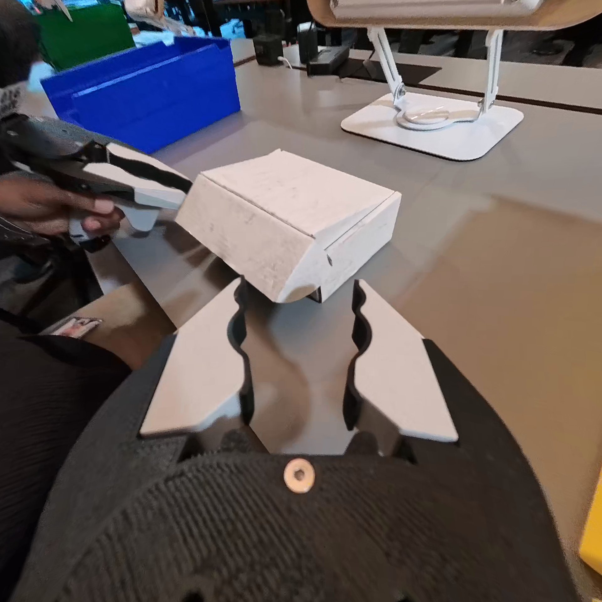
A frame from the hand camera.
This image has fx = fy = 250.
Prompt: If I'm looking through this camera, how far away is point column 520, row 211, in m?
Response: 0.258 meters.

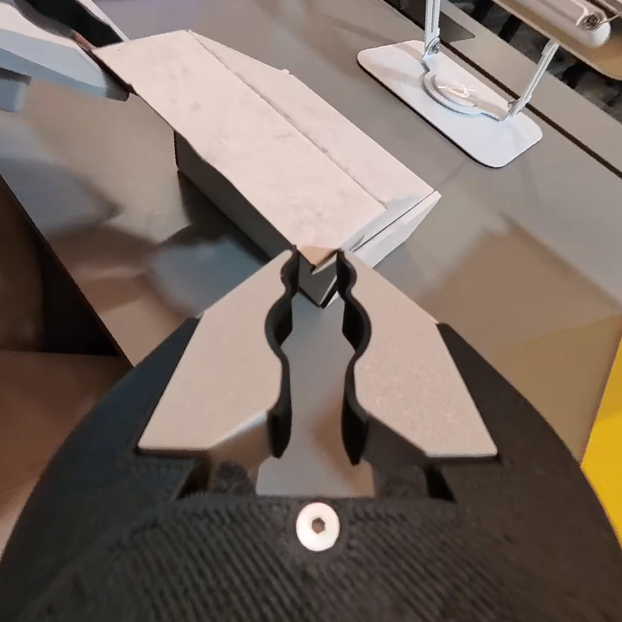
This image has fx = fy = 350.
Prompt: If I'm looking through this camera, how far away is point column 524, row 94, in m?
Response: 0.370 meters.

